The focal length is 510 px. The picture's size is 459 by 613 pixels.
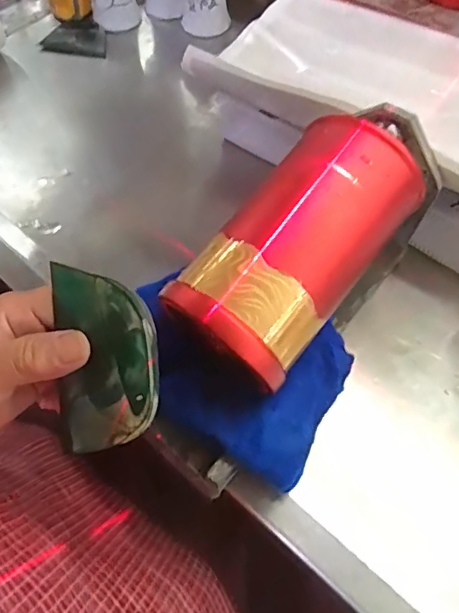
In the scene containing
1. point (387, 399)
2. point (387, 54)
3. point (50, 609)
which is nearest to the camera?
point (50, 609)

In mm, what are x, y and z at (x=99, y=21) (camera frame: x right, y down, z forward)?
(-163, -358, 582)

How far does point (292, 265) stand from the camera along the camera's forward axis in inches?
11.47

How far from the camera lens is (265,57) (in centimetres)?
48.0

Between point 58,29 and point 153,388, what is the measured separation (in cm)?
54.0

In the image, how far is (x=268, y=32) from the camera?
1.604 feet

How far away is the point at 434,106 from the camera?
473mm

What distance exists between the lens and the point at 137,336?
243 mm

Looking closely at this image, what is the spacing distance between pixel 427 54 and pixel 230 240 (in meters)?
0.336

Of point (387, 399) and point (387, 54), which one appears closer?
point (387, 399)

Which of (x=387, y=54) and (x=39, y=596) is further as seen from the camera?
(x=387, y=54)

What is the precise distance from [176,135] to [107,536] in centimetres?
37.6

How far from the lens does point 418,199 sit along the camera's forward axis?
1.098 ft

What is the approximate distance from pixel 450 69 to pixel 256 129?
193 mm

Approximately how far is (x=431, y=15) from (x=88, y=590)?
64.8 cm

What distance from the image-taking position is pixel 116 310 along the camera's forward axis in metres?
0.246

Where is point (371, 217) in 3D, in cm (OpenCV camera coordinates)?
(8.4, -5.7, 31.4)

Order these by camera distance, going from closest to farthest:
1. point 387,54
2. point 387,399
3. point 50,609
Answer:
point 50,609 → point 387,399 → point 387,54

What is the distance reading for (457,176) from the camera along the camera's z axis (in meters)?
0.362

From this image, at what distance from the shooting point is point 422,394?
1.282 feet

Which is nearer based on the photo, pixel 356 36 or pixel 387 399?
pixel 387 399

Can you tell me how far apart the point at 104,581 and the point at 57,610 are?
47mm

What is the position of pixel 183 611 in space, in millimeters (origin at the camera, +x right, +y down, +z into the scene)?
(-31, 185, 337)
